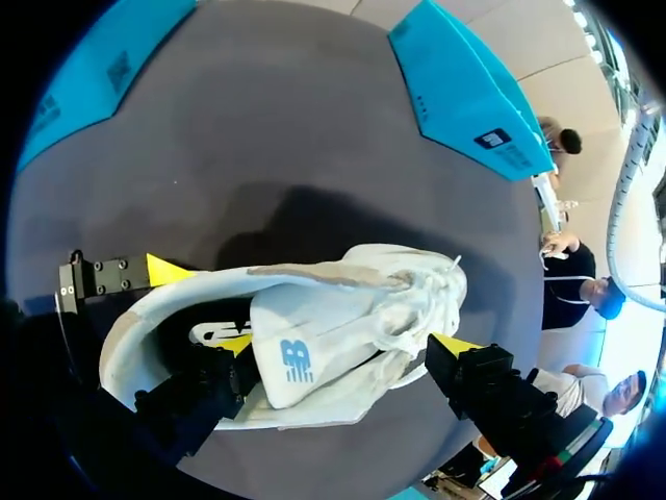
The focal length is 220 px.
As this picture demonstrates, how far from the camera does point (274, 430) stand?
0.158m

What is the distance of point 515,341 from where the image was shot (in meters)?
0.408

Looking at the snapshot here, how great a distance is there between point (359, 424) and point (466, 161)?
433 mm

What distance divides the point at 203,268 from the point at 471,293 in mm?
348

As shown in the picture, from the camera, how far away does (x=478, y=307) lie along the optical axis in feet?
1.014

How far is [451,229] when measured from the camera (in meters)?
0.281

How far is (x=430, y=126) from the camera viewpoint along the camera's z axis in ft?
0.837

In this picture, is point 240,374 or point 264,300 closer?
point 240,374

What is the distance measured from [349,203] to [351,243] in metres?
0.039

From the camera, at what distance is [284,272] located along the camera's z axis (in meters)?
0.086

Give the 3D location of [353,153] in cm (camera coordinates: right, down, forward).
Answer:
(0.6, -11.0, 21.7)

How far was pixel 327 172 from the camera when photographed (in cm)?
20.2

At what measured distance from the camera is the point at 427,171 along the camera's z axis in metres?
0.268

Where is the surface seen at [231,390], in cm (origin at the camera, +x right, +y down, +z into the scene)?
(-4.2, 4.9, 6.1)

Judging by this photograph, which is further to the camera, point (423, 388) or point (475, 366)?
point (423, 388)

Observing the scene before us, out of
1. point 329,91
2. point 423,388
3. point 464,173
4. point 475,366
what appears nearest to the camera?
point 475,366

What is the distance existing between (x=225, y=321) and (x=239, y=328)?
1.1 centimetres

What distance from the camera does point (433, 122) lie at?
0.812 feet

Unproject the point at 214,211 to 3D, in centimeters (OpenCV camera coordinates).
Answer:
(-10.9, -3.6, 15.4)

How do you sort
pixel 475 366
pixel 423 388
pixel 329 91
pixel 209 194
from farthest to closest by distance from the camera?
pixel 423 388 > pixel 329 91 > pixel 209 194 > pixel 475 366

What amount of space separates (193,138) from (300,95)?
0.124 m

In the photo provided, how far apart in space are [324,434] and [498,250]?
0.421 meters

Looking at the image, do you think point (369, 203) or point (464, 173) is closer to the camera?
point (369, 203)
